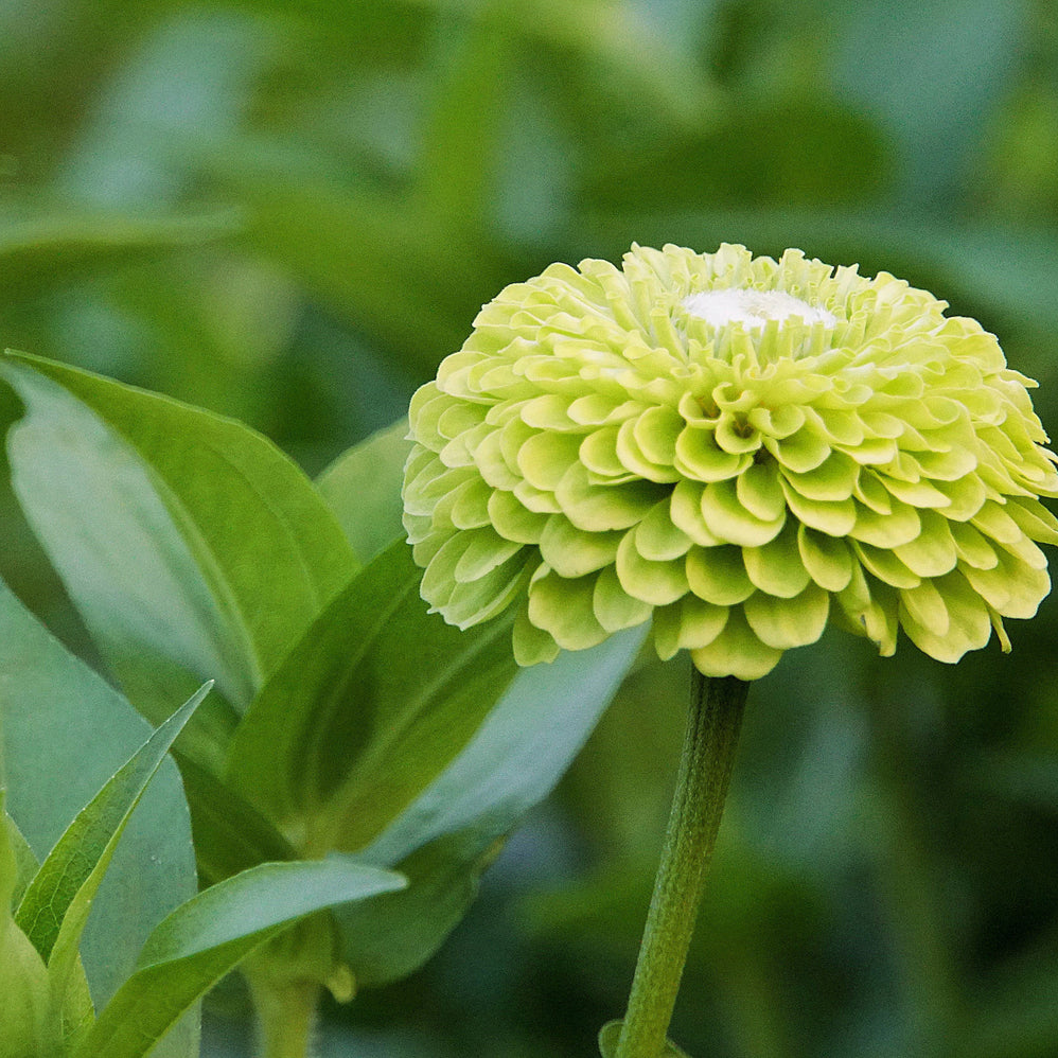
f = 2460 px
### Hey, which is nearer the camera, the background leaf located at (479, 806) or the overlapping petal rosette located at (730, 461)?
overlapping petal rosette

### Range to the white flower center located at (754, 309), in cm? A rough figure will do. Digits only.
32

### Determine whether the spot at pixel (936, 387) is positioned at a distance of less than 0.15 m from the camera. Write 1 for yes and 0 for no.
0

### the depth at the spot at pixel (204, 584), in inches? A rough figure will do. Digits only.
14

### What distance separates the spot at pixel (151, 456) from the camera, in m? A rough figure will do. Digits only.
0.36

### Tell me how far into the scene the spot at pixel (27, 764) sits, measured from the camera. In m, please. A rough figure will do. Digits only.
0.35

